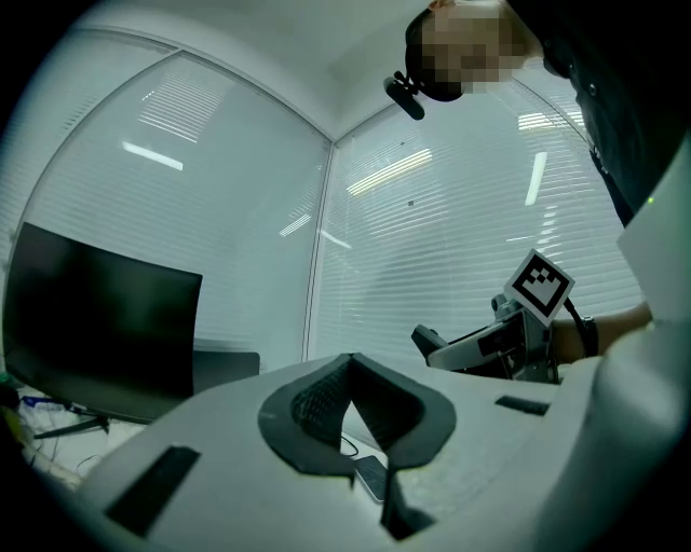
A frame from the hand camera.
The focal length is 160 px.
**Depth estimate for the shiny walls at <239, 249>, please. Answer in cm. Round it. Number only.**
53

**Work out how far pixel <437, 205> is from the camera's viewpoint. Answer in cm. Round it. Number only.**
44

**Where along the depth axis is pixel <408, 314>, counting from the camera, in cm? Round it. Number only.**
45

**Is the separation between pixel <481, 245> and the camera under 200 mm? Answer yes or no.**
No.

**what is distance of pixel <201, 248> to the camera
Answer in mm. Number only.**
432

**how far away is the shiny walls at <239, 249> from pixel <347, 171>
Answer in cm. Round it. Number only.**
65

